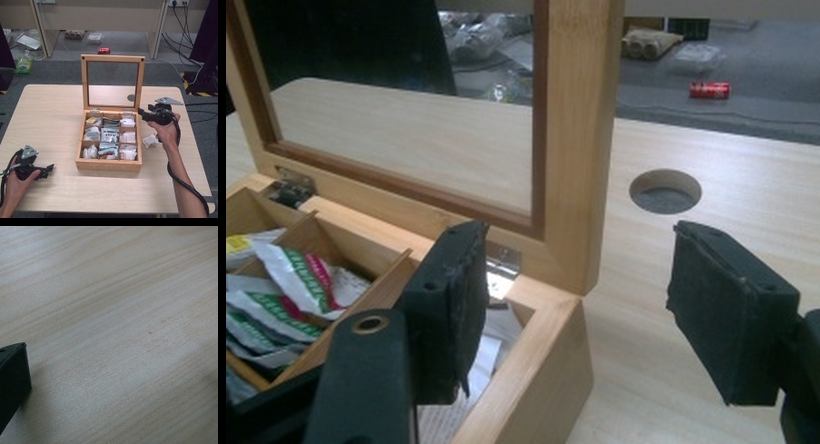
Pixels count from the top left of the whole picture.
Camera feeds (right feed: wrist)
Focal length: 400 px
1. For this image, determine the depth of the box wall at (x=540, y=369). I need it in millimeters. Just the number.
131
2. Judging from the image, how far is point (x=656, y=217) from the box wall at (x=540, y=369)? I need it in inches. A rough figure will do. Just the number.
7
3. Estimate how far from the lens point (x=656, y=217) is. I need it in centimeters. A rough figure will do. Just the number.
27
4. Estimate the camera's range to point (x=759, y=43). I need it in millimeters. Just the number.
1728
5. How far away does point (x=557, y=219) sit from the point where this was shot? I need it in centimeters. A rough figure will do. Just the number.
14
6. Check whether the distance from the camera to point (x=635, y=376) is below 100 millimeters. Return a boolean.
False
